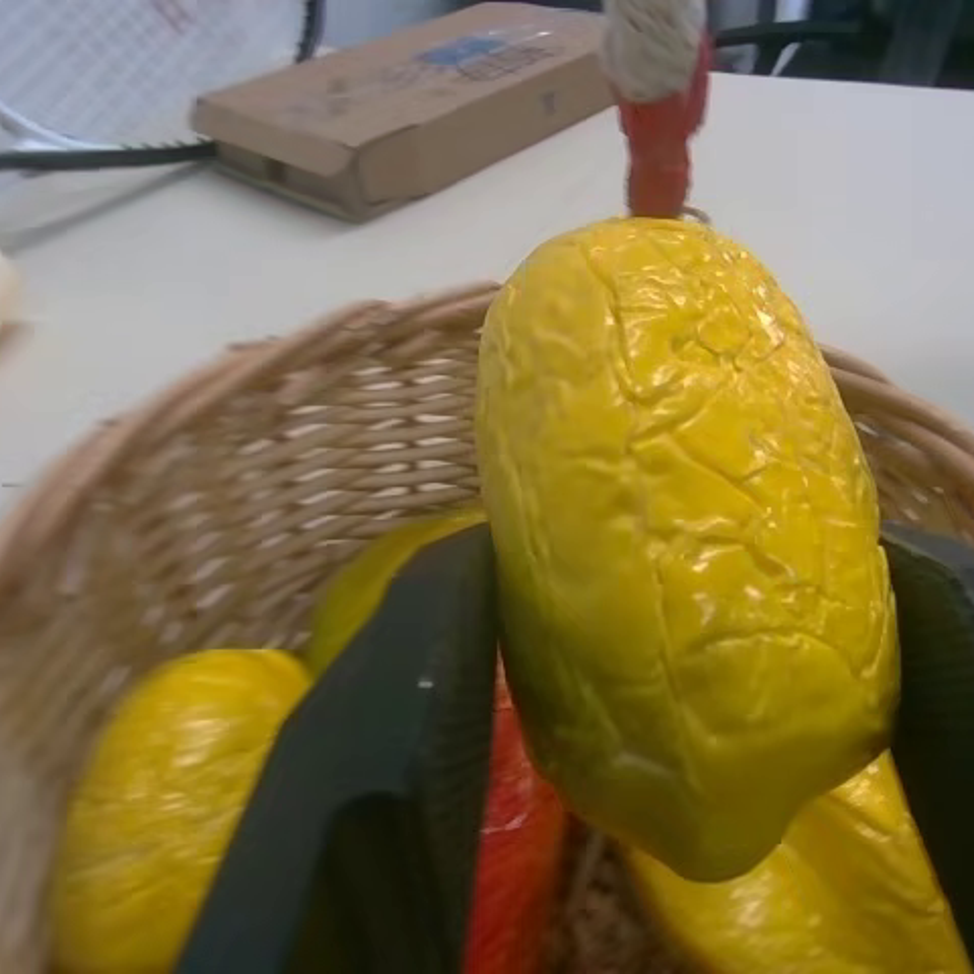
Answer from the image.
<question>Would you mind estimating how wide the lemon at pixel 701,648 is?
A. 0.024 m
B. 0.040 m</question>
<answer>B</answer>
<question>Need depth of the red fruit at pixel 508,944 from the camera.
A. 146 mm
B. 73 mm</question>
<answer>A</answer>
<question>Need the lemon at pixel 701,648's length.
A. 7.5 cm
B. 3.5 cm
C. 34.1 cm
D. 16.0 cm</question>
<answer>A</answer>
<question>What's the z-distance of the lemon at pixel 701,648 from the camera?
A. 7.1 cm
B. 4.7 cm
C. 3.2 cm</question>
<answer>A</answer>
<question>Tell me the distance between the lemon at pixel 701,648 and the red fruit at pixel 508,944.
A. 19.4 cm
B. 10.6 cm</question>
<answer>B</answer>
